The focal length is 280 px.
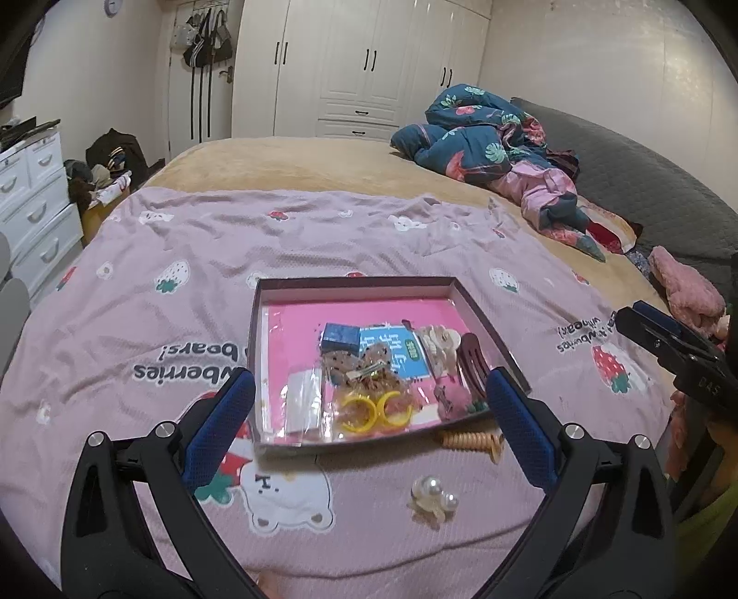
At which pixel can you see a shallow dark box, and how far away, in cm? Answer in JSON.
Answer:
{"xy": [350, 282], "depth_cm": 40.1}

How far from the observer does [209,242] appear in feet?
1.469

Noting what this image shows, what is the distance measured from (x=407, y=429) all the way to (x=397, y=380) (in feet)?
0.174

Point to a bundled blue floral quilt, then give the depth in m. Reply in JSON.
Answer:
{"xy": [485, 134], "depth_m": 1.058}

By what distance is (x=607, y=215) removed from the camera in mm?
1079

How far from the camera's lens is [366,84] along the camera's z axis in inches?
82.16

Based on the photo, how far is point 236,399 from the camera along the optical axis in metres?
0.092

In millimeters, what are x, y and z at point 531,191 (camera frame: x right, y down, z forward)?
(633, -398, 922)

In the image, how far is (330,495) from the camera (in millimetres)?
201

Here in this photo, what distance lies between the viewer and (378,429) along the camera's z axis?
0.253 metres

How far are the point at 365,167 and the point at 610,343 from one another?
1009 millimetres

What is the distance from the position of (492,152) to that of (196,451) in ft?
4.270

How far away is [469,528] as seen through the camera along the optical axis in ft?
0.602

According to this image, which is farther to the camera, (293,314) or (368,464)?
(293,314)

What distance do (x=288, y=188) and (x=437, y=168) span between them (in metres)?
0.752

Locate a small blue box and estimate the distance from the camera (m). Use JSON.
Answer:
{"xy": [340, 337], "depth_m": 0.319}

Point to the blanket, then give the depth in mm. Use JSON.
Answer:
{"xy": [322, 240], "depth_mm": 507}

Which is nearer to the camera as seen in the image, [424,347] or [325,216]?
[424,347]

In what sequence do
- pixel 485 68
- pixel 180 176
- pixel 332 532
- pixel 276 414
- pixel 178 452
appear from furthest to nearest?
pixel 485 68 > pixel 180 176 > pixel 276 414 > pixel 332 532 > pixel 178 452

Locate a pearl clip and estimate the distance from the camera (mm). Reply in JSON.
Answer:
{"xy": [433, 502], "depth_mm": 189}

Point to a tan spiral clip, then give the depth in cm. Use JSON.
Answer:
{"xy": [470, 439], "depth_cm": 25.2}

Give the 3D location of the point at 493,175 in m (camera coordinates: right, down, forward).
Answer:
(0.539, -0.508, 1.062)

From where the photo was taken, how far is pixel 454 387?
0.281 m
